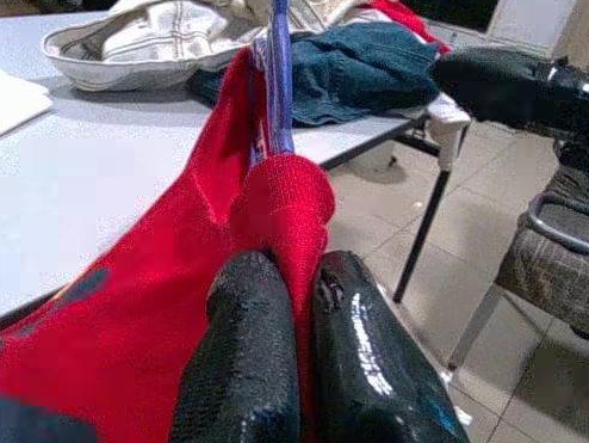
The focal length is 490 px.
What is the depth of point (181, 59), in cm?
57.8
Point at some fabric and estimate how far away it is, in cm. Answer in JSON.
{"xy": [581, 288], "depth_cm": 102.0}
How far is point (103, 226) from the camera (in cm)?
37.5
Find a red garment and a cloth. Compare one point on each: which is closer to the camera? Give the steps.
Red garment: at (388, 6), depth ≈ 84.9 cm
Cloth: at (359, 69), depth ≈ 62.7 cm
Comparison: 62.7 < 84.9
Closer: cloth
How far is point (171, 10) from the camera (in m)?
0.606
